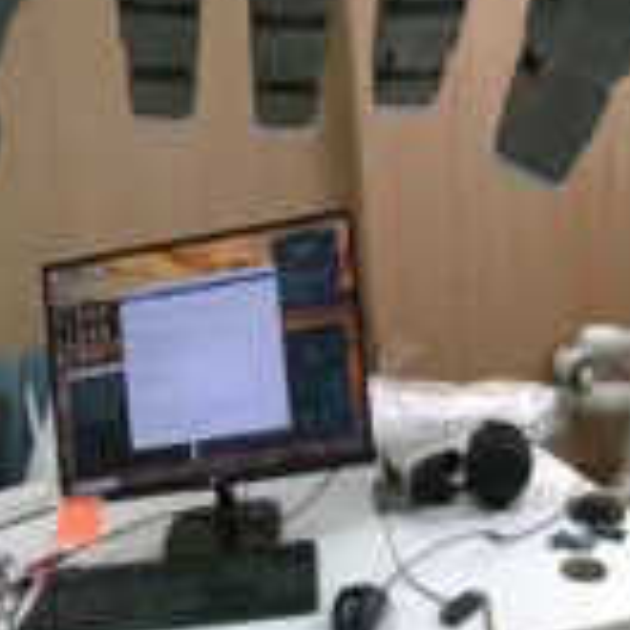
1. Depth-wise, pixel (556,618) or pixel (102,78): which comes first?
Pixel (556,618), I think.
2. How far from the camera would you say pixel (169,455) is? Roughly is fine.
It's roughly 108 centimeters from the lens.
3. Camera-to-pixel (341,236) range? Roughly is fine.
The camera is 109 centimeters from pixel (341,236).
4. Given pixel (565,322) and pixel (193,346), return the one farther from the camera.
Pixel (565,322) is the farther one.
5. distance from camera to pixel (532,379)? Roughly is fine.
The camera is 275 centimeters from pixel (532,379).
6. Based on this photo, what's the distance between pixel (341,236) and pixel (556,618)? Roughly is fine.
It's about 53 centimeters.
